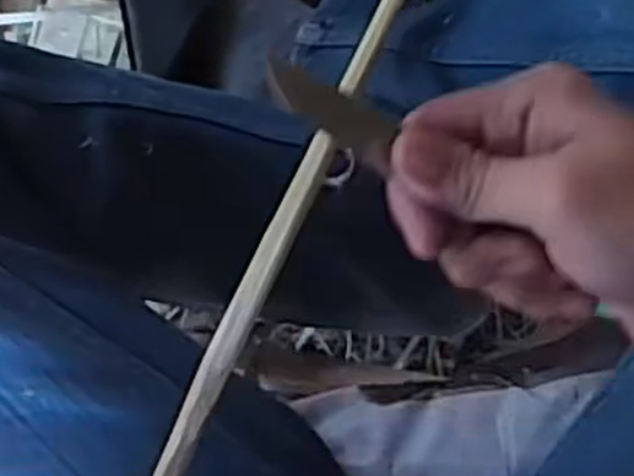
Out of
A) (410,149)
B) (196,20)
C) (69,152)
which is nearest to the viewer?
(410,149)

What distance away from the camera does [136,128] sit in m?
0.501

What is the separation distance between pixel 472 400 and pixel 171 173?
19.8 cm

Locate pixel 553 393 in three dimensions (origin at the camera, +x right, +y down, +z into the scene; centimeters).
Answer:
(11.4, 7.5, 47.4)

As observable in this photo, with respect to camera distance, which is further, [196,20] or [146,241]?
[196,20]

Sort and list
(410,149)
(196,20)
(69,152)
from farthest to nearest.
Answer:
(196,20)
(69,152)
(410,149)

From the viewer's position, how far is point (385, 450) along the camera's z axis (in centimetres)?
48.2

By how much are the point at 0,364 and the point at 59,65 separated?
16.5cm

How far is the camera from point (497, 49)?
0.519m

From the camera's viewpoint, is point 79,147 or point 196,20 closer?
point 79,147

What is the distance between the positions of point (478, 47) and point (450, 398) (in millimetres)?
191

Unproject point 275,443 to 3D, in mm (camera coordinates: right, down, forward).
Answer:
(-19, 95, 442)

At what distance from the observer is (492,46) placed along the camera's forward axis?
0.522 metres

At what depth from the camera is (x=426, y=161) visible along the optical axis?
0.295 meters

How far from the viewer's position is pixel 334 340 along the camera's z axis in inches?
29.18

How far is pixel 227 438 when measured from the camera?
0.422 metres

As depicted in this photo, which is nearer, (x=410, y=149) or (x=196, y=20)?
(x=410, y=149)

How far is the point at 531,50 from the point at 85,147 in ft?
0.791

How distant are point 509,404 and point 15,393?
23.6cm

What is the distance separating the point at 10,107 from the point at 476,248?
0.265 metres

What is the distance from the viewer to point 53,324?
1.395 feet

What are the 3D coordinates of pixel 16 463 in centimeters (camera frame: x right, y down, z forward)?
(-13.0, 9.8, 40.8)

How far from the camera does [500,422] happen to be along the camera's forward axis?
47.7cm
